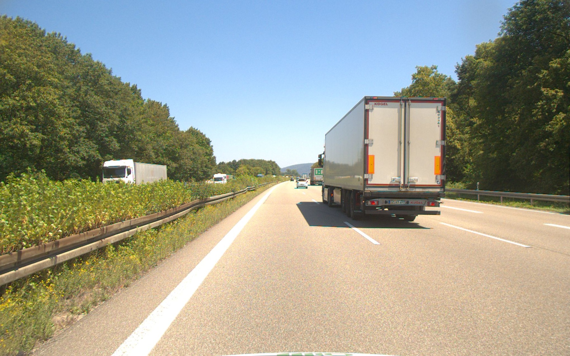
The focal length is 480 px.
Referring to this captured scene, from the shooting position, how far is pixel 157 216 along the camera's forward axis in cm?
1055

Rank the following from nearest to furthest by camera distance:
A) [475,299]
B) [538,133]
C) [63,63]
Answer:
[475,299] → [538,133] → [63,63]

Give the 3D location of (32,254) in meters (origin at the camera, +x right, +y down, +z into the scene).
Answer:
(-2.79, 0.82, 5.20)

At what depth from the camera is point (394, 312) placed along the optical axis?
5539 millimetres

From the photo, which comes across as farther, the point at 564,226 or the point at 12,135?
the point at 12,135

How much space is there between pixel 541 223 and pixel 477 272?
11.0 metres

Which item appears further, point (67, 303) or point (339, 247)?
point (339, 247)

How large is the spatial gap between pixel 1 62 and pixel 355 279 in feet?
184

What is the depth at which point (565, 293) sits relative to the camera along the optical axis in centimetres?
653

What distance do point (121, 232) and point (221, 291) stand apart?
114 inches

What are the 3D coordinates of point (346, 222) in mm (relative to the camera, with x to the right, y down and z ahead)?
(1997, 1595, 16956)

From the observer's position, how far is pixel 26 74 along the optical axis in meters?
53.5

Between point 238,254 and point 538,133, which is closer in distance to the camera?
point 238,254

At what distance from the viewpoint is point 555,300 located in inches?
241

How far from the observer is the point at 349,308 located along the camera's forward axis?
5681 mm

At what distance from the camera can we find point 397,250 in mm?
10405

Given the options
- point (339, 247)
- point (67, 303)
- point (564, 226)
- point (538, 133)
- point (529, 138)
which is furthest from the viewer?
point (529, 138)

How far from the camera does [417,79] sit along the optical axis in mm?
71952

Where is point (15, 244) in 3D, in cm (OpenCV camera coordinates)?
(-277, 67, 484)

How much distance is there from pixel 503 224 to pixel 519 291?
36.4ft

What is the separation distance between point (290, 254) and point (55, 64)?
61.9 metres

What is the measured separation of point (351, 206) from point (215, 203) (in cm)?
607

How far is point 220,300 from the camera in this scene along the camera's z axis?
606 centimetres
